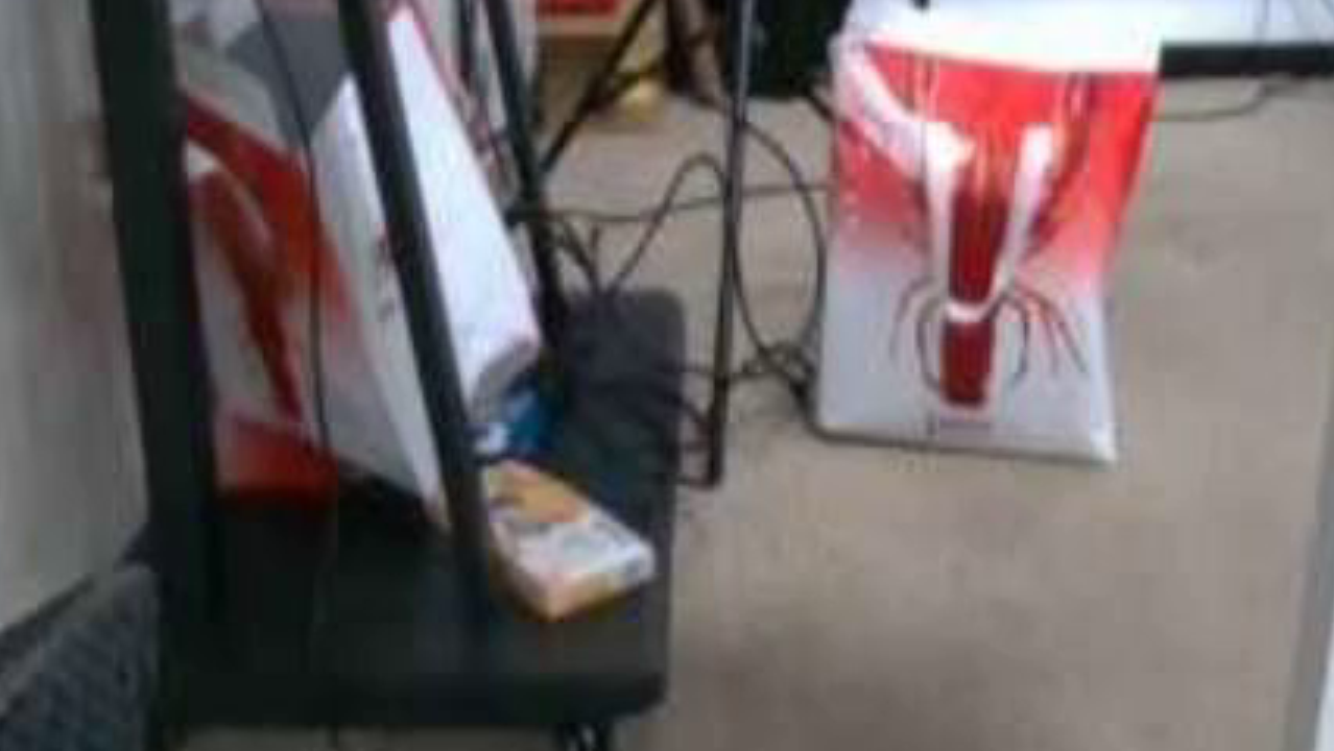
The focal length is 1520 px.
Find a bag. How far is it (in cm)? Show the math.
Location: (987, 151)
Edges: (834, 218), (1111, 249)
Span in the image = √((1111 - 834)² + (249 - 218)²) = 279 px
True span ≈ 25.9 cm
Distance = focal length · true span / span in the image = 1520 · 25.9 / 279 = 141.1 cm
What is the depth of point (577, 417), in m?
1.342
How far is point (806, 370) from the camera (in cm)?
169.4
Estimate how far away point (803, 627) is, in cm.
123.8
